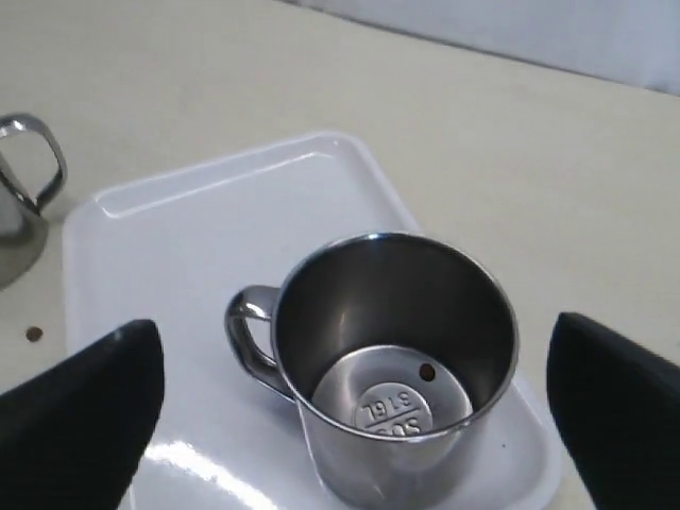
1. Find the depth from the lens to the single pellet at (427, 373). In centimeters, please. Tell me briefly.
The depth at the single pellet at (427, 373) is 24.5 cm.
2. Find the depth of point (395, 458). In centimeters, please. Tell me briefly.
The depth at point (395, 458) is 16.1 cm.
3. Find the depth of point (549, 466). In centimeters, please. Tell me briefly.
The depth at point (549, 466) is 21.5 cm.
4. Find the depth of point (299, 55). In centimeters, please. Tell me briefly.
The depth at point (299, 55) is 45.8 cm.
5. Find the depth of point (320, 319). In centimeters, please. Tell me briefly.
The depth at point (320, 319) is 21.8 cm.
